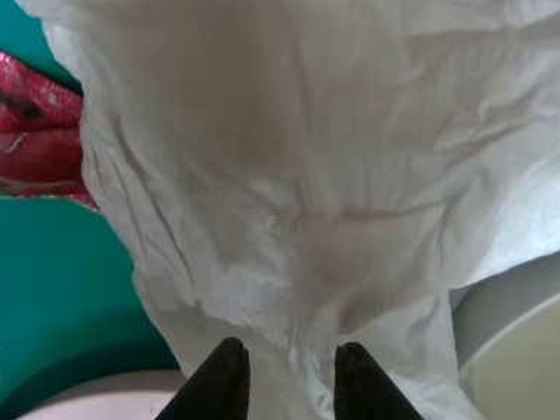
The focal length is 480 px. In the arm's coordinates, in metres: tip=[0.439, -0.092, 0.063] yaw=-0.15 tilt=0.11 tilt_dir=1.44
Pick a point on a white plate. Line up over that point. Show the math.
White plate: at (93, 419)
Where the gripper would land: (290, 256)
Error right in the picture: about -0.074 m
Error up in the picture: about -0.079 m
Picture right, in the arm's axes = (cos(yaw), sin(yaw)) = (cos(-0.15), sin(-0.15)) = (0.989, -0.149)
Picture up, in the arm's axes = (-sin(yaw), cos(yaw)) = (0.149, 0.989)
Move = error right * picture right + error up * picture up = -0.074 * (0.989, -0.149) + (-0.079) * (0.149, 0.989) = (-0.085, -0.067) m
Goal = tip + move = (0.439, -0.092) + (-0.085, -0.067) = (0.354, -0.159) m
Length of the move = sqrt((-0.085)^2 + (-0.067)^2) = 0.108 m
Already lined up (within 0.02 m)? 0.108 >= 0.02, so no
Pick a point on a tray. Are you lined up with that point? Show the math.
Tray: at (34, 324)
Where the gripper would land: (290, 256)
Error right in the picture: about -0.091 m
Error up in the picture: about -0.039 m
Picture right, in the arm's axes = (cos(yaw), sin(yaw)) = (cos(-0.15), sin(-0.15)) = (0.989, -0.149)
Picture up, in the arm's axes = (-sin(yaw), cos(yaw)) = (0.149, 0.989)
Move = error right * picture right + error up * picture up = -0.091 * (0.989, -0.149) + (-0.039) * (0.149, 0.989) = (-0.096, -0.025) m
Goal = tip + move = (0.439, -0.092) + (-0.096, -0.025) = (0.343, -0.117) m
Length of the move = sqrt((-0.096)^2 + (-0.025)^2) = 0.099 m
Lined up (within 0.02 m)? 0.099 >= 0.02, so no
